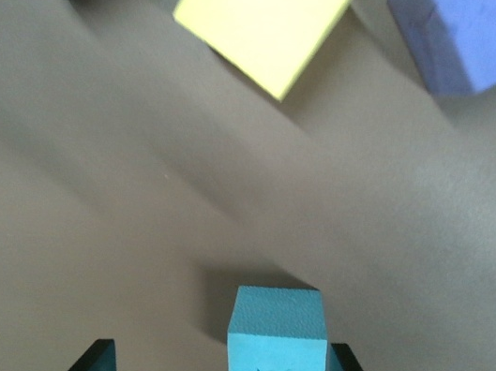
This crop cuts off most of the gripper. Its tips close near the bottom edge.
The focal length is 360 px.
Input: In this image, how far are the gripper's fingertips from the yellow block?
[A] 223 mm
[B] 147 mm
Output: [B]
